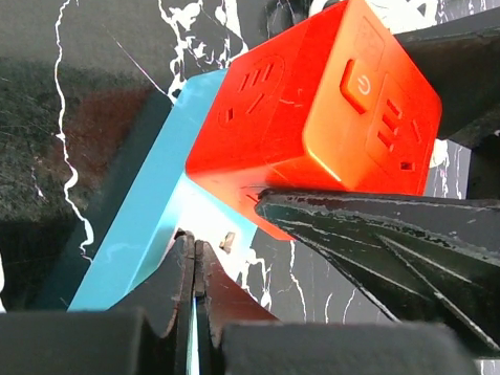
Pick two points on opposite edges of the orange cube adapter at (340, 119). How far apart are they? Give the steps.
Physical span ≈ 8.4 cm
Opposite edges: (210, 191), (421, 75)
Apparent span = √((421 − 210)² + (191 − 75)²) = 241 px
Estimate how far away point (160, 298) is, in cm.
9.2
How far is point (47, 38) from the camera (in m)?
0.149
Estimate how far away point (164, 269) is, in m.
0.112
